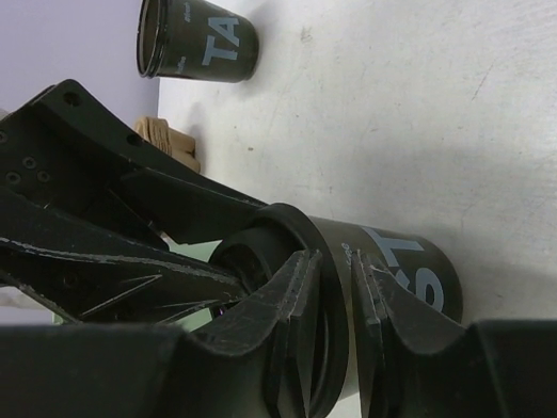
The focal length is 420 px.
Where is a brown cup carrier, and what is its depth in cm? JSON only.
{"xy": [178, 145], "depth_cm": 53.7}
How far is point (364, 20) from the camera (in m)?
0.287
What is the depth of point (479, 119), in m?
0.209
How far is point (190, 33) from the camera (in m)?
0.363
